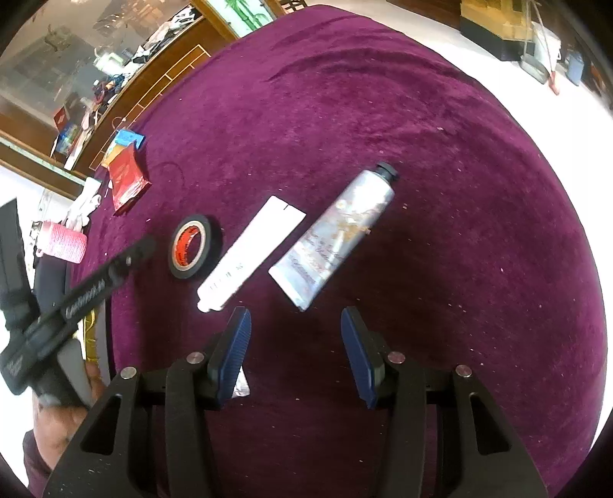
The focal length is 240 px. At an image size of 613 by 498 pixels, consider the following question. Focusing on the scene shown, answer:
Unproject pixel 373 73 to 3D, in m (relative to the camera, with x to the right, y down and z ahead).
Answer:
(0.080, -0.177, 0.176)

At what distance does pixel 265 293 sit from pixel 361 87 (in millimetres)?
205

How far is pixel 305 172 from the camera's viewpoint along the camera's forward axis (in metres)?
0.179

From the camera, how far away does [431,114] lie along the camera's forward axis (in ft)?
0.460

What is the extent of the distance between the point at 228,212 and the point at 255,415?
0.172 m

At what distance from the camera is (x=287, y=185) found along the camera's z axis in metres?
0.184

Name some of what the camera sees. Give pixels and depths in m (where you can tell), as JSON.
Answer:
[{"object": "silver tube", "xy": [337, 235], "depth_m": 0.137}, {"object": "white tube", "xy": [251, 254], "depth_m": 0.167}, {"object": "black tape roll", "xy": [194, 246]}]

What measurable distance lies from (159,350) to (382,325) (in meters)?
0.217

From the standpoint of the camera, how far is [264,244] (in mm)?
167

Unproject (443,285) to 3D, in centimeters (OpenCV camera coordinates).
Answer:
(8.6, 2.0, 11.4)

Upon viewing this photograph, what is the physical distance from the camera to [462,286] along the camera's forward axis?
108mm

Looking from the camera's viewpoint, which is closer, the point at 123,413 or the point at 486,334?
the point at 123,413

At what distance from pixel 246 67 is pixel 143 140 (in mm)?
279

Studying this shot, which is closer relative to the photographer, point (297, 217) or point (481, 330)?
point (481, 330)

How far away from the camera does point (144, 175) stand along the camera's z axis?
1.030ft

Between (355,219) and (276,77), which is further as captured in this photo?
(276,77)

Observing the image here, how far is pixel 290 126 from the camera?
0.202m

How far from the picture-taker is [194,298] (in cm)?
19.8
